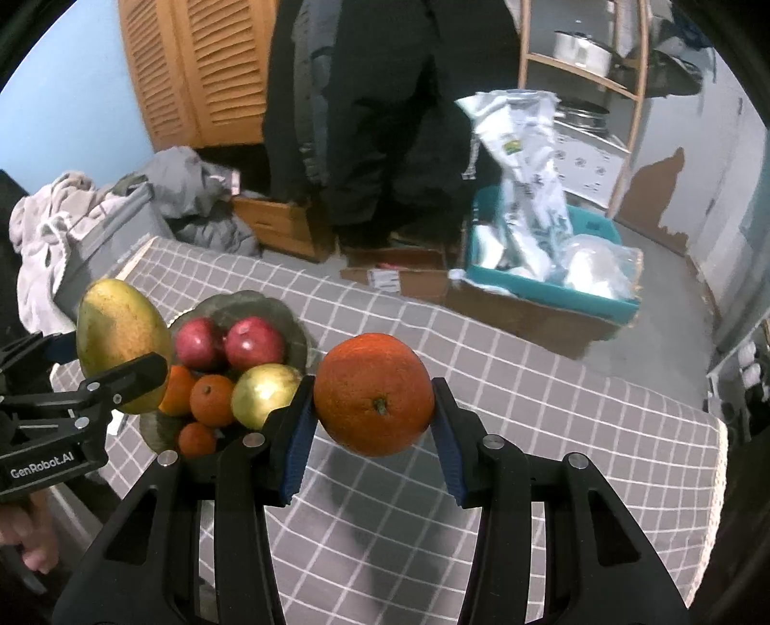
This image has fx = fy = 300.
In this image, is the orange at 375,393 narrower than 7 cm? yes
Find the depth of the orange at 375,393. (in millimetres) 87 mm
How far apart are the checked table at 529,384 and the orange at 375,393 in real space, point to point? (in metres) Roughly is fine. 0.29 m
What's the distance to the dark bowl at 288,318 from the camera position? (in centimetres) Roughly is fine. 34 cm
